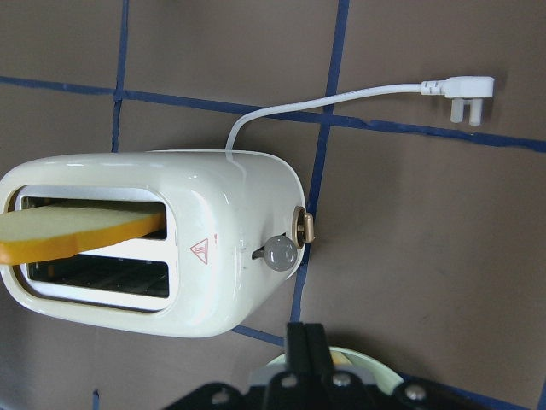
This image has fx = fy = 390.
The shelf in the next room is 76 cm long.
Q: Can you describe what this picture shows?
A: A white toaster with a yellow-edged, bread-like slice poking out of one slot sits on a brown surface marked with blue lines, with its unplugged cord stretched out and a dark gripper over a pale green-rimmed dish at the bottom edge.
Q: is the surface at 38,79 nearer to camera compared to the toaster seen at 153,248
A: No
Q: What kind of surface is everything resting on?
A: A brown surface with blue grid lines
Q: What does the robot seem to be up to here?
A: It seems to be putting bread-like slices into a toaster or taking them out.
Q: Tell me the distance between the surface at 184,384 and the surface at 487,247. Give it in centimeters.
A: 36.7
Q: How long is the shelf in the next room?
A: 76 cm
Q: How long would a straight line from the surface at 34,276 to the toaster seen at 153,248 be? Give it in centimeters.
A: 11.5
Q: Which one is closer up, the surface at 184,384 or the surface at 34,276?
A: surface at 34,276
